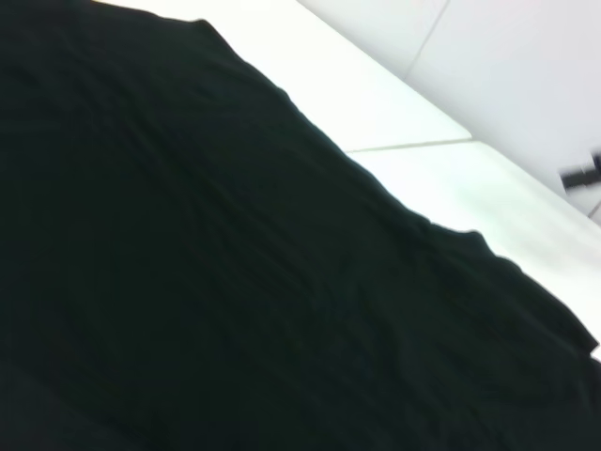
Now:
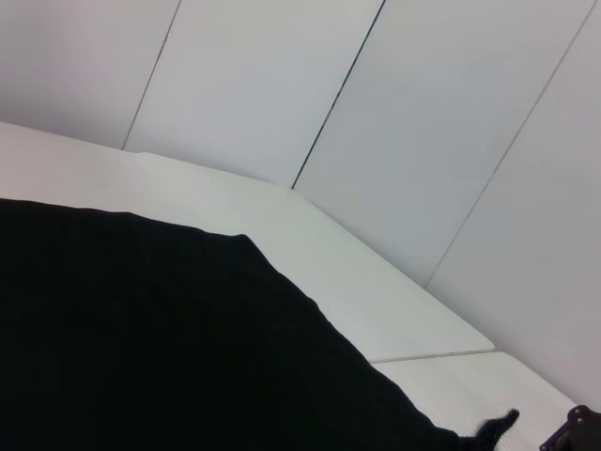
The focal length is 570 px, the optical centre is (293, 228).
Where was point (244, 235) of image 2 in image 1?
[204, 20]
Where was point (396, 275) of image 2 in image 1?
[374, 67]
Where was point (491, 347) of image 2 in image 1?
[468, 136]
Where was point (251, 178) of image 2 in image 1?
out of view
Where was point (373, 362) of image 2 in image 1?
[347, 151]
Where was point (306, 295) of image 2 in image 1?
[276, 85]
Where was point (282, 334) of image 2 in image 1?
[250, 123]
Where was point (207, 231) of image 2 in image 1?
[161, 16]
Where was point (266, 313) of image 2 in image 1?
[232, 102]
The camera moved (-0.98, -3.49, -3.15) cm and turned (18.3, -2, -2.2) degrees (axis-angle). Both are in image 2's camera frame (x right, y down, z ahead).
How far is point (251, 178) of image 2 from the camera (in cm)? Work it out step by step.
In image 1: out of view, so can't triangulate
Depth by eye ≈ 119.5 cm
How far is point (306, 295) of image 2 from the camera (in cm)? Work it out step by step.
In image 1: (276, 85)
Lens distortion: small
With the camera's turn undone = (276, 85) rotated by (-18.3, 2, 2.2) degrees = (298, 270)
Disparity in y = 270 − 295 = -25 px
Pixels from centre = 270 − 228 = 42 px
Depth = (focal length × move down − pixels from centre × move ahead) / disparity = (570 × (-3.49) − 42 × (-3.15)) / (-25) = (-1989.3 − (-132.3)) / (-25) = -1857 / (-25) = 74.3 cm
